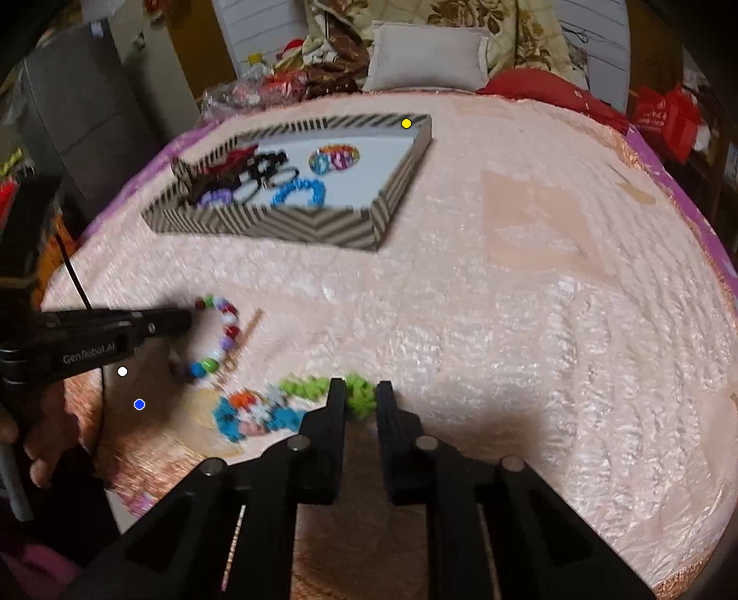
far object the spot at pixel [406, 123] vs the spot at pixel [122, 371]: the spot at pixel [406, 123]
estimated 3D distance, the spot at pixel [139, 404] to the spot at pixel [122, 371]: 5 cm
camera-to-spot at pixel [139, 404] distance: 16 cm
